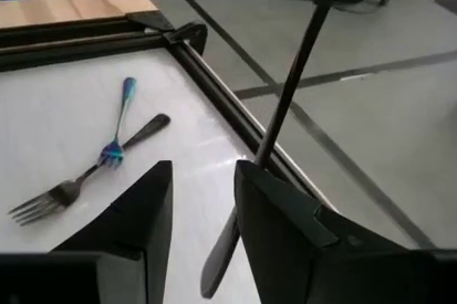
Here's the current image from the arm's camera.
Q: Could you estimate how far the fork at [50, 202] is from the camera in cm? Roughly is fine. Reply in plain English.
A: The depth is 33 centimeters.
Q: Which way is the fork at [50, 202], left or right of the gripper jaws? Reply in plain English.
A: Easy: left.
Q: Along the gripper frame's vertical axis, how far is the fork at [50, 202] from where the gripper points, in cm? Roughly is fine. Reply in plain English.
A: The gripper should go 13 centimeters down.
